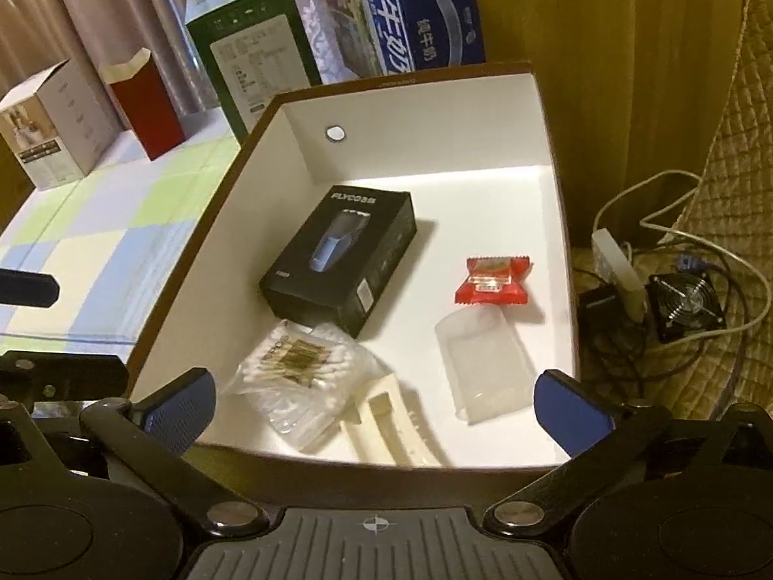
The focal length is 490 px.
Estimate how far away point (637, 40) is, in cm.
59.9
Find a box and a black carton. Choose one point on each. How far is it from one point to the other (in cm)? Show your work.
Box: at (244, 23), depth ≈ 49.0 cm
Black carton: at (334, 267), depth ≈ 37.5 cm
Difference across the image ≈ 29.3 cm
Depth difference = 49.0 - 37.5 = 11.5 cm
Distance = √(difference across the image² + depth difference²) = √(29.3² + 11.5²) = 31.5 cm
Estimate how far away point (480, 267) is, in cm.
36.0
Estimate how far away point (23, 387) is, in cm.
12.9
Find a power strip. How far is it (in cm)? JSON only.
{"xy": [613, 267], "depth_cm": 65.1}
